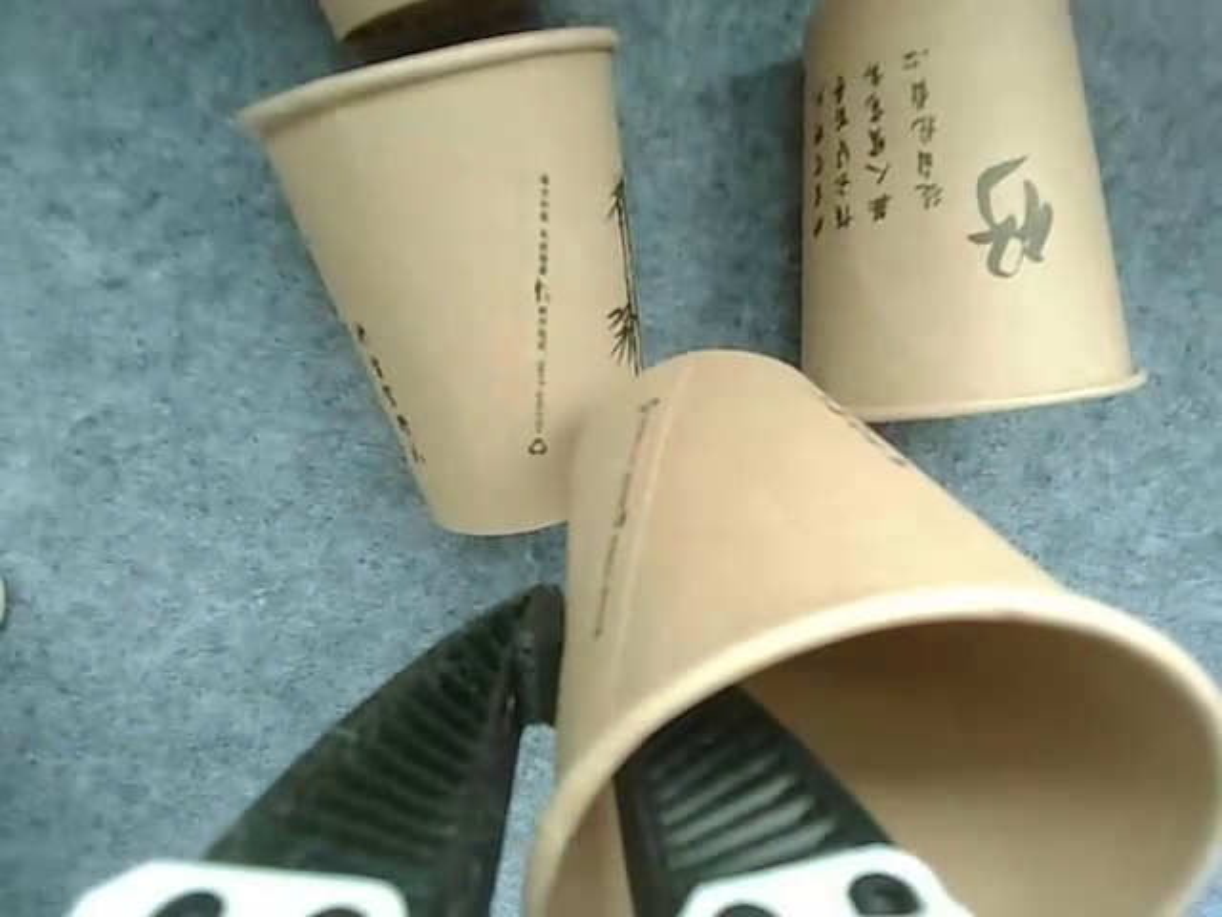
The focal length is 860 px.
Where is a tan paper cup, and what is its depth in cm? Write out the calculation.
Location: (451, 176)
Edges: (424, 56), (537, 527)
Apparent size = √((537 − 424)² + (527 − 56)²) = 484 px
True size ≈ 9.0 cm
Distance from the camera = focal length × true size / apparent size = 860 × 9.0 / 484 = 16.0 cm
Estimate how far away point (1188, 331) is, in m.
0.248
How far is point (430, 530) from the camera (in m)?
0.238
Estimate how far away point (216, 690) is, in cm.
24.0
